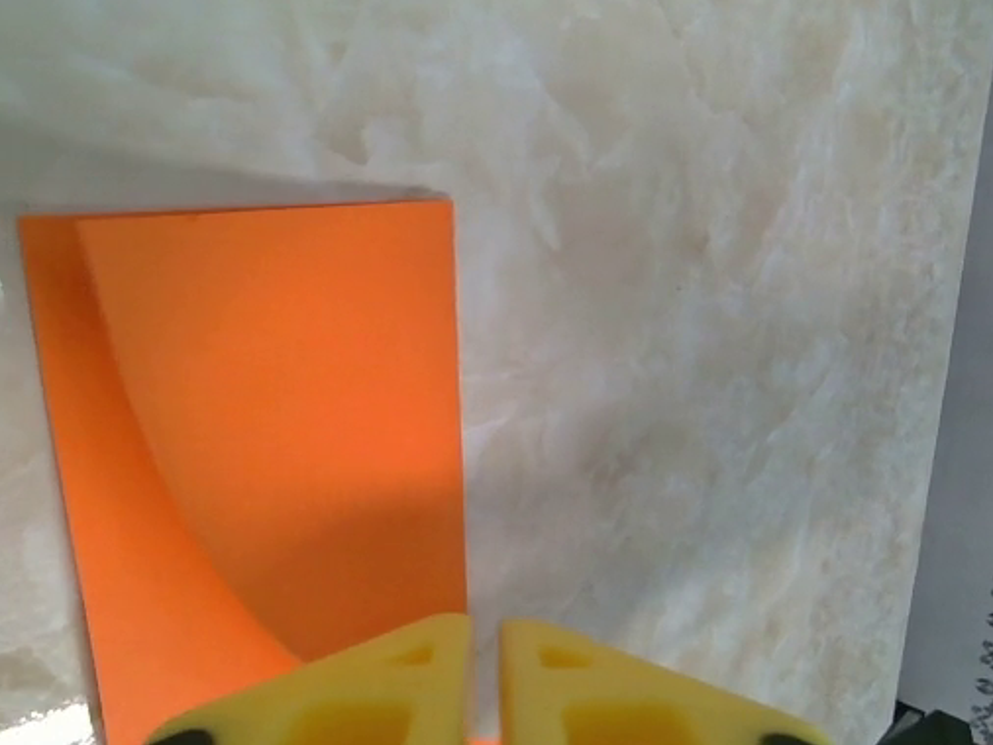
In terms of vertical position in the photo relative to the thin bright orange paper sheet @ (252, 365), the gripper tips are further down.
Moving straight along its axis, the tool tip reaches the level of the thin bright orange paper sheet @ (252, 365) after 6.9 centimeters.
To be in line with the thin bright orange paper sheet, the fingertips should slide 4.7 centimeters left.
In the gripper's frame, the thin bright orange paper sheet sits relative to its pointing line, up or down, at 0.5 centimeters up.
